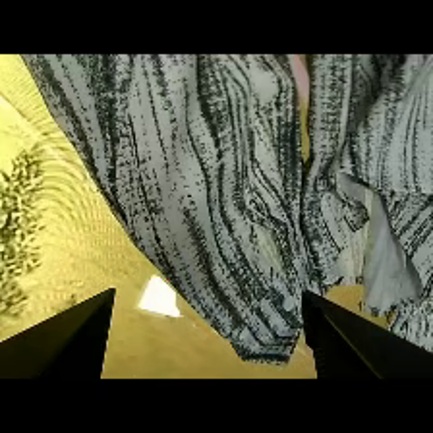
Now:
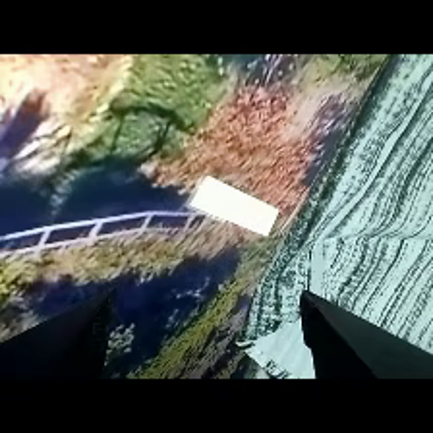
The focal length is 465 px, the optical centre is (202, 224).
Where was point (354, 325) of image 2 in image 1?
on the gripper
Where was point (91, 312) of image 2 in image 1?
on the gripper
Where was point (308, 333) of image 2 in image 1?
on the gripper
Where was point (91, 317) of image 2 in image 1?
on the gripper
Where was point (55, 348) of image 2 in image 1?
on the gripper
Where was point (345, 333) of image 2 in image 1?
on the gripper
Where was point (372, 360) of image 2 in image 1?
on the gripper
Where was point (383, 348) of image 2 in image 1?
on the gripper
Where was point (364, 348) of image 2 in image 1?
on the gripper
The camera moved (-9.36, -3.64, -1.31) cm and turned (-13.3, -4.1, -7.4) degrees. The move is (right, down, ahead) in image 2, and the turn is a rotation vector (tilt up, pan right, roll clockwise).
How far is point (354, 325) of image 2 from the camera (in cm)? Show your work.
Match in image 1: it moves with the camera, so can't triangulate
Depth by eye: about 9.4 cm
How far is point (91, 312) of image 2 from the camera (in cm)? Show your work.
Match in image 1: it moves with the camera, so can't triangulate
Depth by eye: about 9.9 cm
